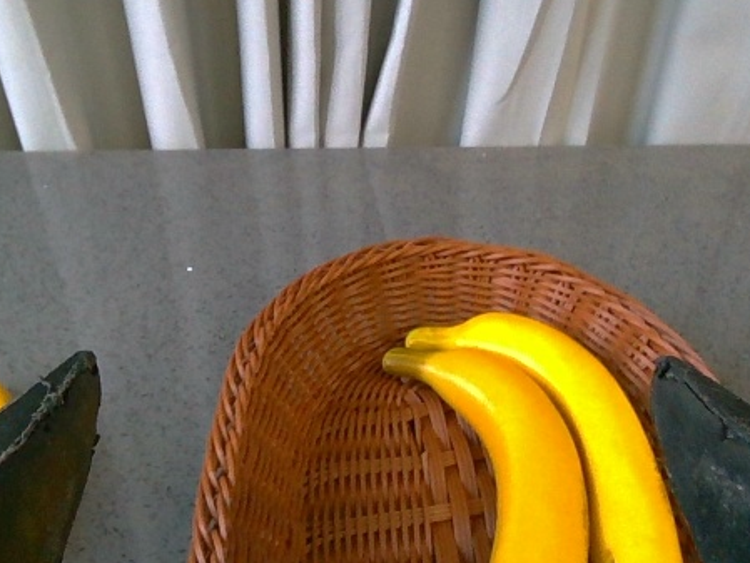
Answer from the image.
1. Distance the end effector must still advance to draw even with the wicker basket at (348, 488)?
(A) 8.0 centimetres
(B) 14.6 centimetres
(B) 14.6 centimetres
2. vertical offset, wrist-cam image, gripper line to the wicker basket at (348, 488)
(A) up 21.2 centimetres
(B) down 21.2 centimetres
(B) down 21.2 centimetres
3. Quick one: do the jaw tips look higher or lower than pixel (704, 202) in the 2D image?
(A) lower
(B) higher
(A) lower
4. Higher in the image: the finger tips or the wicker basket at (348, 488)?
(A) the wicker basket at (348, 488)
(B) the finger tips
(B) the finger tips
